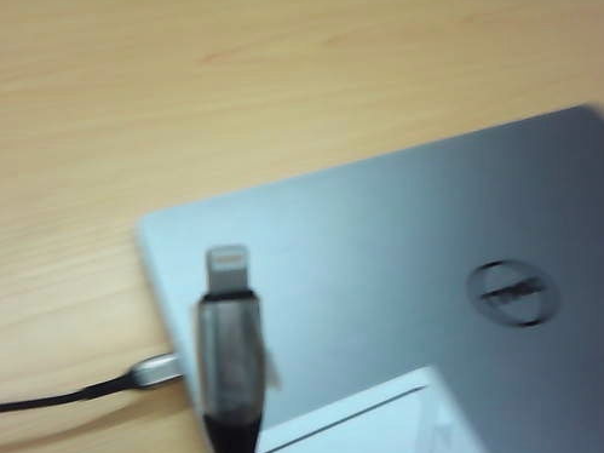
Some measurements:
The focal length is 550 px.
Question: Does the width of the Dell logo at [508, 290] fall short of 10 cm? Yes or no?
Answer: yes

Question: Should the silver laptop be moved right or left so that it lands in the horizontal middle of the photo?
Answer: left

